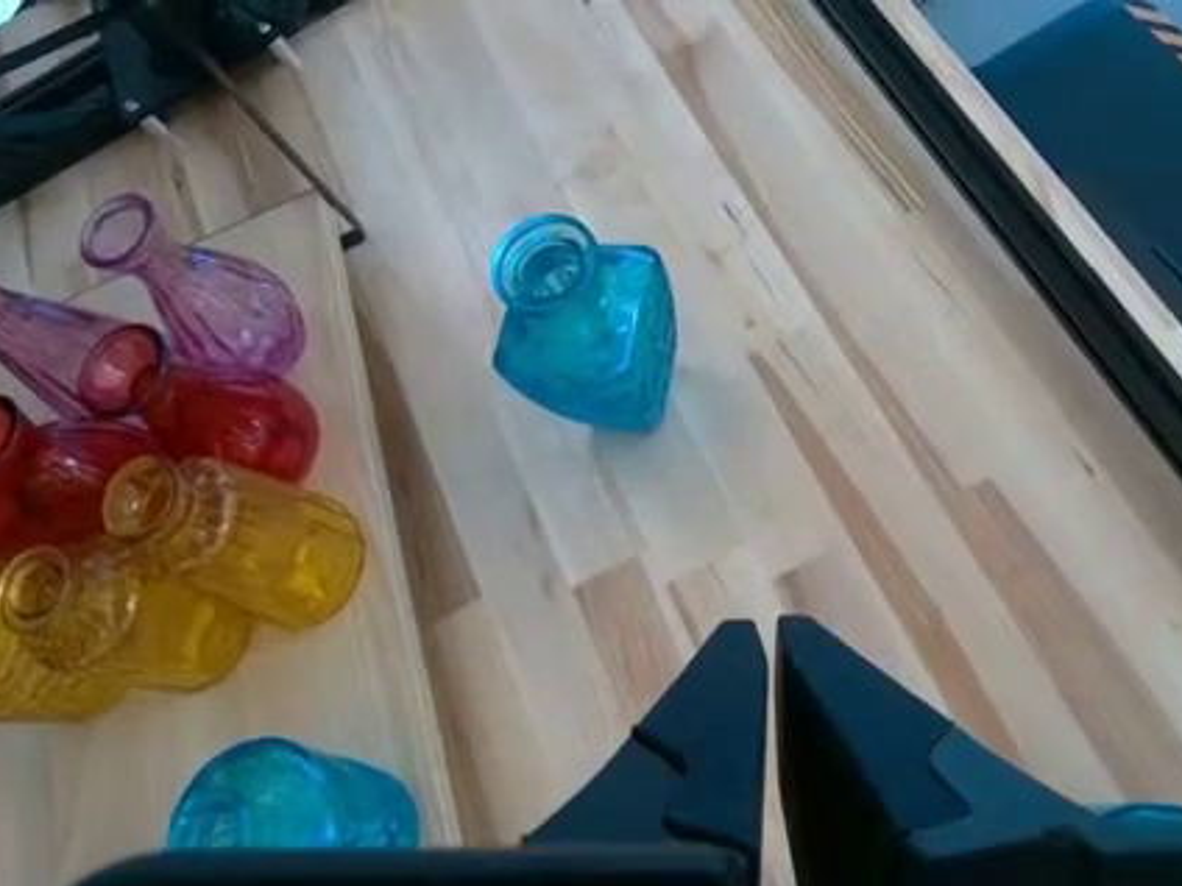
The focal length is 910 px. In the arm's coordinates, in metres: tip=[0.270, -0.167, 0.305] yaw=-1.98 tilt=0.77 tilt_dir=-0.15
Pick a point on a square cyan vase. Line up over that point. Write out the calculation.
Square cyan vase: pixel (589, 335)
Where the gripper would land: (871, 805)
Gap right in the picture ~ -0.100 m
Gap up in the picture ~ 0.185 m
Picture right, in the arm's axes = (cos(yaw), sin(yaw)) = (cos(-1.98), sin(-1.98)) = (-0.398, -0.917)
Picture up, in the arm's axes = (-sin(yaw), cos(yaw)) = (0.917, -0.398)
Move = gap right * picture right + gap up * picture up = -0.100 * (-0.398, -0.917) + 0.185 * (0.917, -0.398) = (0.209, 0.018) m
Target = tip + move = (0.270, -0.167) + (0.209, 0.018) = (0.479, -0.149) m
Distance to move = sqrt(0.209**2 + 0.018**2) = 0.210 m
Lined up before the move (within 0.02 m)? 0.210 >= 0.02, so no
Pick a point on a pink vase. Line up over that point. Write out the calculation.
Pink vase: pixel (229, 310)
Where the gripper would land: (871, 805)
Gap right in the picture ~ -0.286 m
Gap up in the picture ~ 0.225 m
Picture right, in the arm's axes = (cos(yaw), sin(yaw)) = (cos(-1.98), sin(-1.98)) = (-0.398, -0.917)
Picture up, in the arm's axes = (-sin(yaw), cos(yaw)) = (0.917, -0.398)
Move = gap right * picture right + gap up * picture up = -0.286 * (-0.398, -0.917) + 0.225 * (0.917, -0.398) = (0.320, 0.173) m
Target = tip + move = (0.270, -0.167) + (0.320, 0.173) = (0.590, 0.006) m
Distance to move = sqrt(0.320**2 + 0.173**2) = 0.364 m
Lined up before the move (within 0.02 m)? 0.364 >= 0.02, so no
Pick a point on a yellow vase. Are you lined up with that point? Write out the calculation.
Yellow vase: pixel (235, 530)
Where the gripper would land: (871, 805)
Gap right in the picture ~ -0.239 m
Gap up in the picture ~ 0.099 m
Picture right, in the arm's axes = (cos(yaw), sin(yaw)) = (cos(-1.98), sin(-1.98)) = (-0.398, -0.917)
Picture up, in the arm's axes = (-sin(yaw), cos(yaw)) = (0.917, -0.398)
Move = gap right * picture right + gap up * picture up = -0.239 * (-0.398, -0.917) + 0.099 * (0.917, -0.398) = (0.186, 0.180) m
Target = tip + move = (0.270, -0.167) + (0.186, 0.180) = (0.456, 0.013) m
Distance to move = sqrt(0.186**2 + 0.180**2) = 0.259 m
Lined up (within 0.02 m)? 0.259 >= 0.02, so no
